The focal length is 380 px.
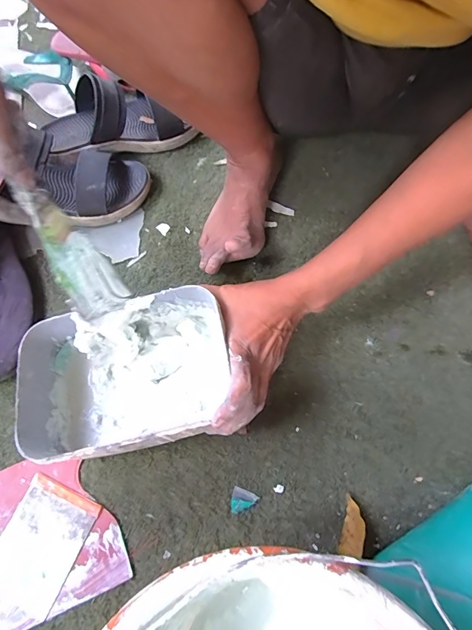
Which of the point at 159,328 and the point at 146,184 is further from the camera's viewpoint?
the point at 146,184

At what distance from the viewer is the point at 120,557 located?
0.367 metres

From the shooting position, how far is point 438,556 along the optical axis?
316 mm

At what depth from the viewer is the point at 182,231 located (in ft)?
1.658

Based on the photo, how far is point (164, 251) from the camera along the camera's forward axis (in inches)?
19.46

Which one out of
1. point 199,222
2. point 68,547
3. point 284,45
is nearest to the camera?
point 284,45

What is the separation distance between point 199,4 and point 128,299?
239 mm

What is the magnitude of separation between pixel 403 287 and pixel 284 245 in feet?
0.510

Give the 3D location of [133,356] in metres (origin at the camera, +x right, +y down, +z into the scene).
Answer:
(-0.110, 0.045, 0.411)

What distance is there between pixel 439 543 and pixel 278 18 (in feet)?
1.393

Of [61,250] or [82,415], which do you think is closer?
[61,250]

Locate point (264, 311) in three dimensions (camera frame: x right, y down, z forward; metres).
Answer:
(0.026, -0.003, 0.355)

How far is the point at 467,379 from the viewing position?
0.412 metres

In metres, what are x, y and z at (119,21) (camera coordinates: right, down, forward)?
(-0.062, -0.155, 0.202)

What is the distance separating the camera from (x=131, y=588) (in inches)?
14.09

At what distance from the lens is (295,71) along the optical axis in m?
0.311

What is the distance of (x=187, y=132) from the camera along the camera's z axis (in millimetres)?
547

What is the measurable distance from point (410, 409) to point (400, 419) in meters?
0.016

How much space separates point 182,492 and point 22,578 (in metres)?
0.166

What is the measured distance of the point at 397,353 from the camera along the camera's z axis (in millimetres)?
435

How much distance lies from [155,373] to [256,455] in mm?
138

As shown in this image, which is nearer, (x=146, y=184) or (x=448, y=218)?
(x=448, y=218)

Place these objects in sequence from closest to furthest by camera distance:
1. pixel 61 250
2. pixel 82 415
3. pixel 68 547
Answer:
pixel 61 250 < pixel 68 547 < pixel 82 415
